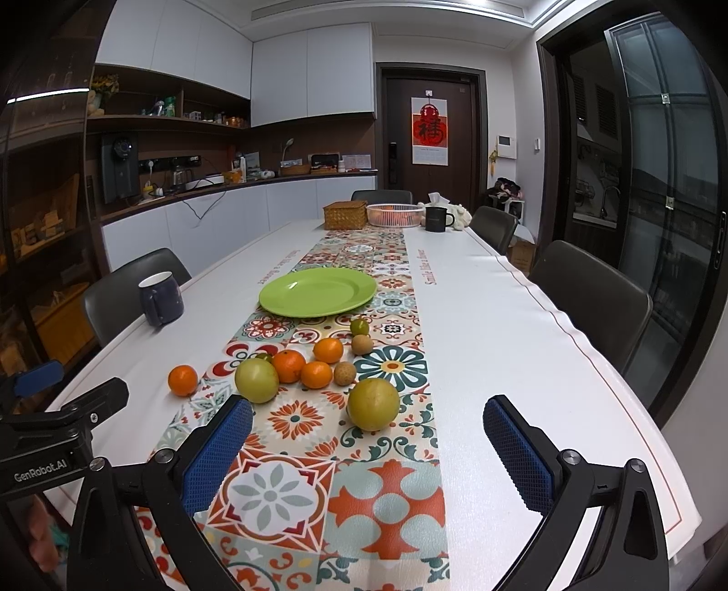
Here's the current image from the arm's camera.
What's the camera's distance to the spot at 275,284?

around 54.4 centimeters

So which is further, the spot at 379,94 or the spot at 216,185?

the spot at 379,94

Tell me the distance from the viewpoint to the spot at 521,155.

around 186.8 centimeters

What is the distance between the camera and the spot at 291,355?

around 31.4 centimeters

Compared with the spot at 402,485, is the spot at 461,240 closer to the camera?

no

